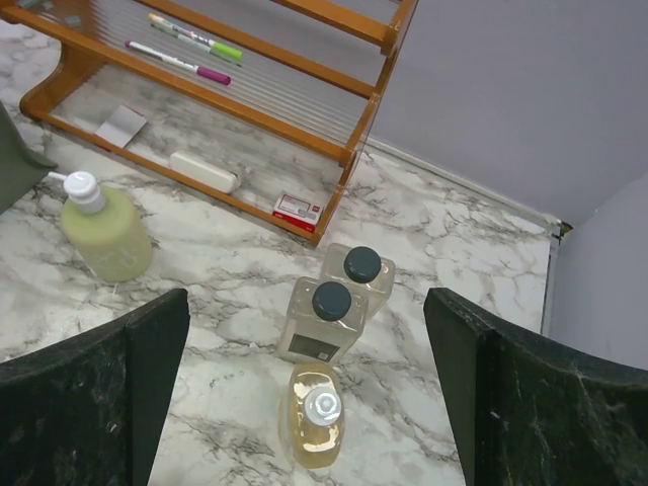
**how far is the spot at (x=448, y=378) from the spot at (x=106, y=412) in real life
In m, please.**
0.095

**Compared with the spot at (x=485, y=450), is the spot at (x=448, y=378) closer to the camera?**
No

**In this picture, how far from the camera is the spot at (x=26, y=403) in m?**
0.066

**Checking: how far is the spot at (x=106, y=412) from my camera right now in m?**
0.091

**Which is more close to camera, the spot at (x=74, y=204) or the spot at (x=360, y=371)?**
spot at (x=74, y=204)

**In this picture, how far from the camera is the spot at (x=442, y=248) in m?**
0.634

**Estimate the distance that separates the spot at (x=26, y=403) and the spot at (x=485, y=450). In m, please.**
0.098

